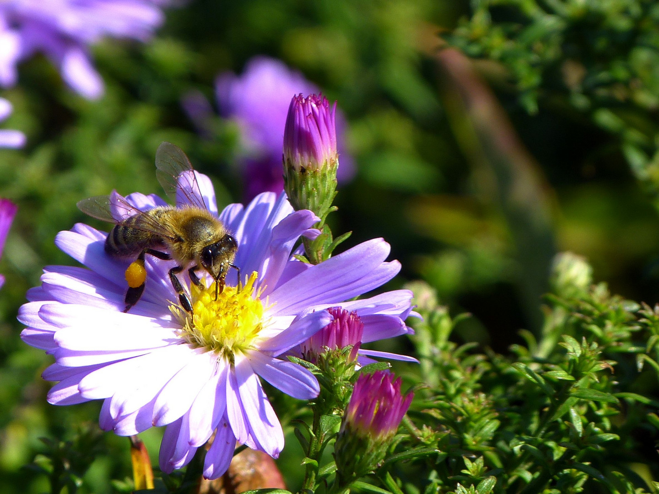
What is the distance between the camera and the honeybee at (167, 230)?
Answer: 0.101 m
Please work out how wide the pale lavender petal at (337, 278) is.
Answer: 0.004 m
Camera distance of the pale lavender petal at (337, 278)?
Answer: 0.088 m
Work out how far the magenta unopened bud at (310, 134) is from the camera's viewpoint.
Answer: 0.089 m
